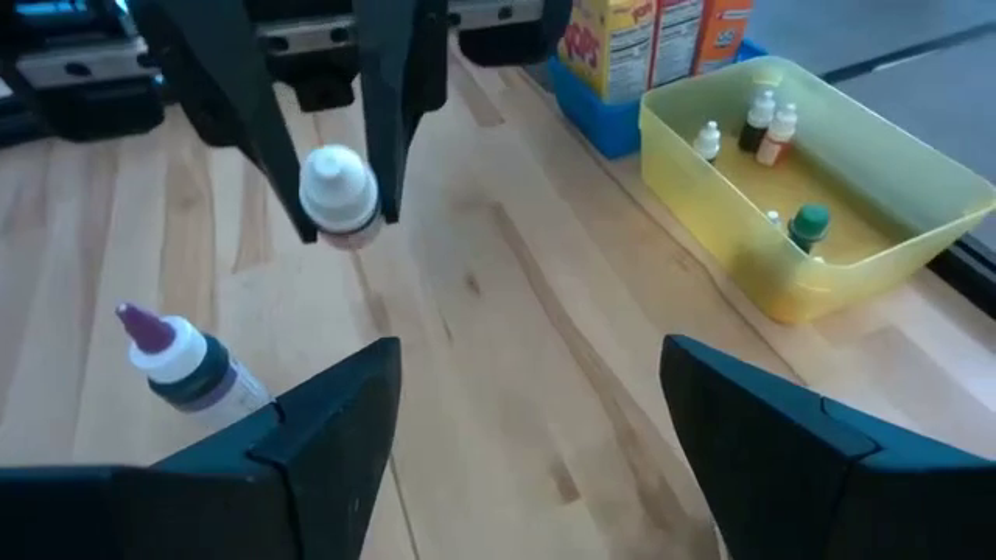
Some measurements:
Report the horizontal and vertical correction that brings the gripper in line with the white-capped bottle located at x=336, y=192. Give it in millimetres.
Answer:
left: 44, up: 35
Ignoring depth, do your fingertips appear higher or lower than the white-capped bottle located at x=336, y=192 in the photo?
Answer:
lower
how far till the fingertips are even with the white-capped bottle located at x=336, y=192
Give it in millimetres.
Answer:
13
